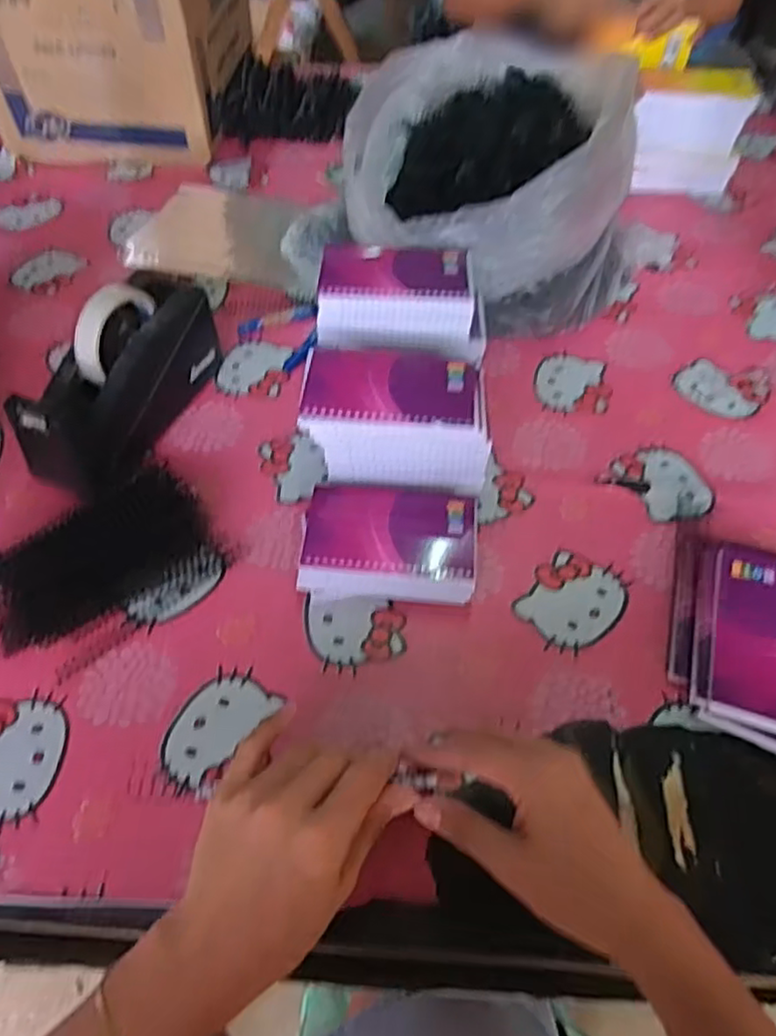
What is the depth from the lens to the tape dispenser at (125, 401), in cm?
58.4
